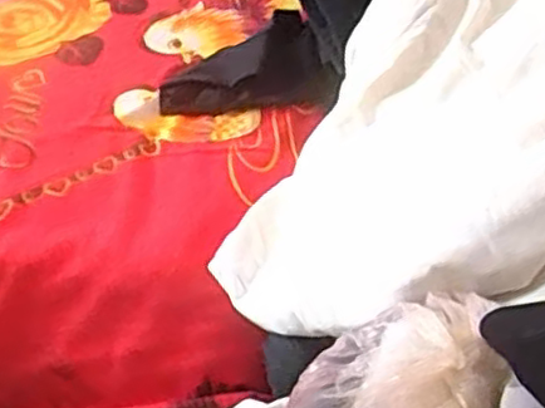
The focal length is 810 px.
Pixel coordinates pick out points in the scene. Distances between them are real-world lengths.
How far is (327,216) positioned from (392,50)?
0.15 meters

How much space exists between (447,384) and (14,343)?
373 mm

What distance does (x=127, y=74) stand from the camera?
2.537 feet

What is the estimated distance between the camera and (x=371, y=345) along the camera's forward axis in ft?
1.37

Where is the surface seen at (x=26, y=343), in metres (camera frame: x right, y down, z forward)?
(-0.190, 0.108, 0.622)

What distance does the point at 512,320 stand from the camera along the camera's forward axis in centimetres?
38.3

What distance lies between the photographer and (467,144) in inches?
22.85

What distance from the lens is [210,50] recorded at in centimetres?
79.0

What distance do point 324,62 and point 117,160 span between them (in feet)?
0.66

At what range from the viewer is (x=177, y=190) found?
666 mm

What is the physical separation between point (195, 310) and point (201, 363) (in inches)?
1.58

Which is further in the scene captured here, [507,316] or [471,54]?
[471,54]

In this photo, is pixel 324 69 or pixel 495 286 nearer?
pixel 495 286

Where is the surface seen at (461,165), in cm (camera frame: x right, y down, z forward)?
(13.0, -2.6, 56.2)

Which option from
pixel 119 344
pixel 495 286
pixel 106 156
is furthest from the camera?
pixel 106 156

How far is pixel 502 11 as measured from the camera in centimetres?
64.1

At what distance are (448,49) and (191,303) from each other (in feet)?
0.91

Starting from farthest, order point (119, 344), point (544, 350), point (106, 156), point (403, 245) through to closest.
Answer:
point (106, 156)
point (119, 344)
point (403, 245)
point (544, 350)

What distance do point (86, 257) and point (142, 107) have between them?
0.17 m

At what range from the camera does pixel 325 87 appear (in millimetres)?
713

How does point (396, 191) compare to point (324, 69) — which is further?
point (324, 69)

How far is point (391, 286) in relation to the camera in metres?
0.52

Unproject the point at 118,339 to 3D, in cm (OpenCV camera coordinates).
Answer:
(-11.8, 10.4, 61.6)
